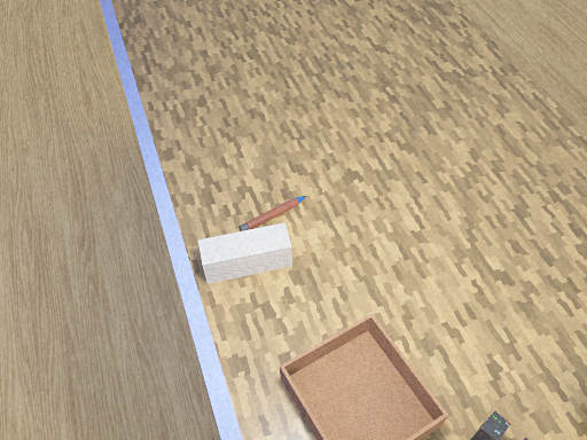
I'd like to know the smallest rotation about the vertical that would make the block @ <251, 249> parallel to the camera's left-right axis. Roughly 14°.
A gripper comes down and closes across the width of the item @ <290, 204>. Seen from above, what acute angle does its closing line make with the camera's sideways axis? Roughly 57°.
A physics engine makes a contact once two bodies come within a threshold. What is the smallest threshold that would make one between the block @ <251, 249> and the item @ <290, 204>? Roughly 0.031 m.
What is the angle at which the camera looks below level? Roughly 53°.
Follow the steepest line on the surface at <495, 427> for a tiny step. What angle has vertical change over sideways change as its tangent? Roughly 0°.
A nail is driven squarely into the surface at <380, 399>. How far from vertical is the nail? Roughly 0°.
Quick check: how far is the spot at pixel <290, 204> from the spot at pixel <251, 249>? Roughly 0.143 m.
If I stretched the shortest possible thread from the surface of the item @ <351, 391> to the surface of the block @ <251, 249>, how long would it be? Roughly 0.154 m.
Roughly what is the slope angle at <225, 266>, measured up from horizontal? Roughly 89°.
